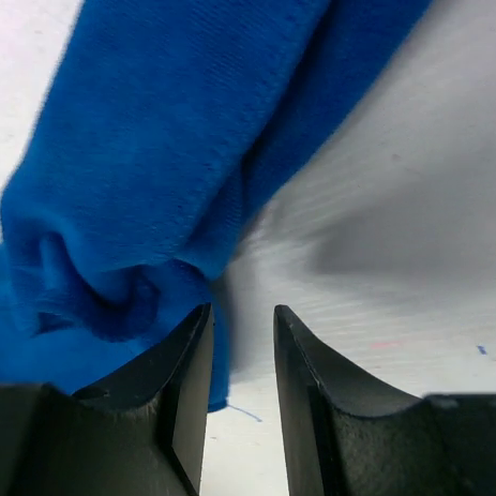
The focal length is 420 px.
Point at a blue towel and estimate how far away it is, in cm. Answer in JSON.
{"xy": [186, 106], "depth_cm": 10.3}
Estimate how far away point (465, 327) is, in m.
0.14
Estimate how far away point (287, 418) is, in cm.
10.1
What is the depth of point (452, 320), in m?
0.14
